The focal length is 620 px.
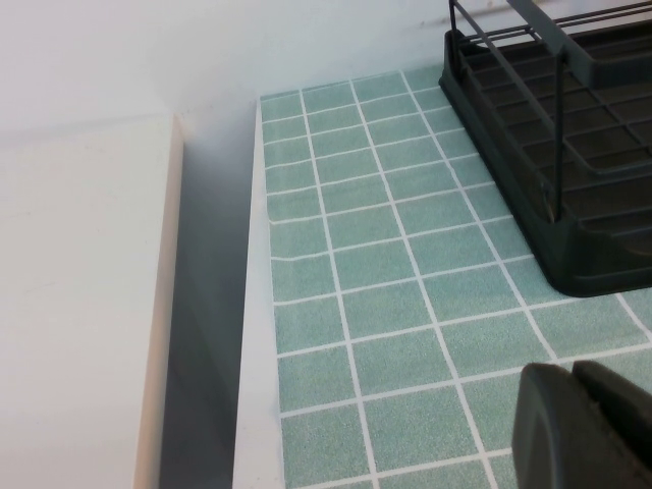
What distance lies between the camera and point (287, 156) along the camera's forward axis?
517 millimetres

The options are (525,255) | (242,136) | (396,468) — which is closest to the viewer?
(396,468)

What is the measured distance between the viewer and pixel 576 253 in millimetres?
332

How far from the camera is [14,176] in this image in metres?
0.576

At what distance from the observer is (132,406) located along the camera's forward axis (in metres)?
0.340

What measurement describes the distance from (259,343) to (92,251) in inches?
7.14

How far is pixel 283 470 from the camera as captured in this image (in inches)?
11.44

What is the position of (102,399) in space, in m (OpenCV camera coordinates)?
(-0.125, 0.083, 0.347)

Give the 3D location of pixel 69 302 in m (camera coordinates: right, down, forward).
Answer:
(-0.174, 0.035, 0.420)

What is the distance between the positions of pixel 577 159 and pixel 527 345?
98 millimetres

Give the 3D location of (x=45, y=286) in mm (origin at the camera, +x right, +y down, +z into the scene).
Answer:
(-198, 26, 438)

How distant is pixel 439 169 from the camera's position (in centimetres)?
46.4

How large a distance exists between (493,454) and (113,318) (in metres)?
0.249

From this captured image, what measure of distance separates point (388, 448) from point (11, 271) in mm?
319

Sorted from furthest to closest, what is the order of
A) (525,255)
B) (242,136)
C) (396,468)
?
(242,136), (525,255), (396,468)

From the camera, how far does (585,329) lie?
0.326 metres

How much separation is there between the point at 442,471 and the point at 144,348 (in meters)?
0.192

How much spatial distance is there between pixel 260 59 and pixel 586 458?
1.863 ft

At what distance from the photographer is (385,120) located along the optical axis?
53.6cm

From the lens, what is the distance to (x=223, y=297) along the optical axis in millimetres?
779

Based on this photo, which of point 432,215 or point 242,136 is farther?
point 242,136

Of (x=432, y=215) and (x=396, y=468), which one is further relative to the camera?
(x=432, y=215)

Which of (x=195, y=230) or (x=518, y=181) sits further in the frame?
(x=195, y=230)
